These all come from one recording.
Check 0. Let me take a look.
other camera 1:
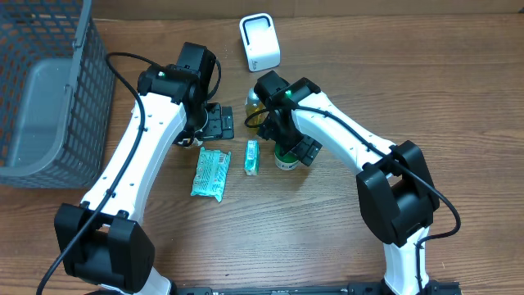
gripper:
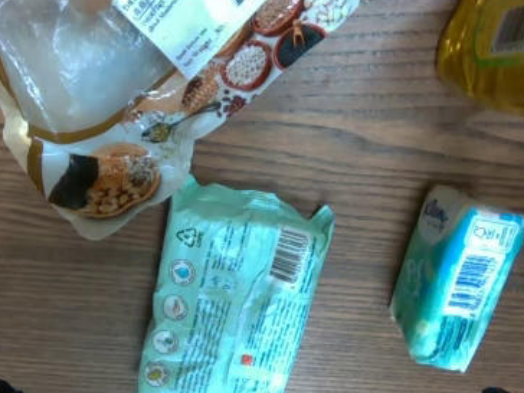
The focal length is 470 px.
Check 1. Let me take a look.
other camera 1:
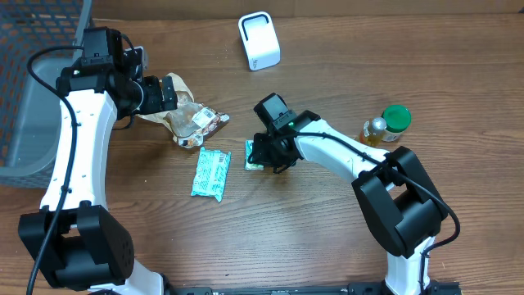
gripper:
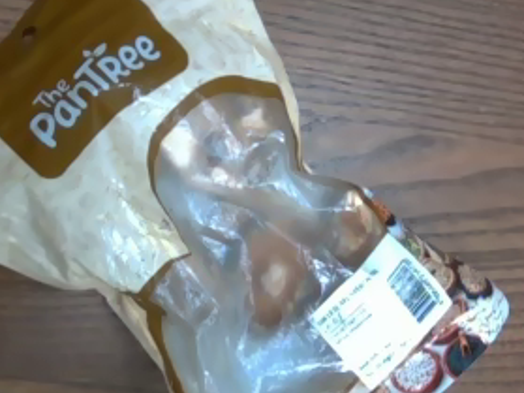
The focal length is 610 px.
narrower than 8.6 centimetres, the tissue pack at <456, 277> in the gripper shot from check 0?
Yep.
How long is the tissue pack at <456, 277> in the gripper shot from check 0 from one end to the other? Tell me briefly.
Roughly 7.5 centimetres.
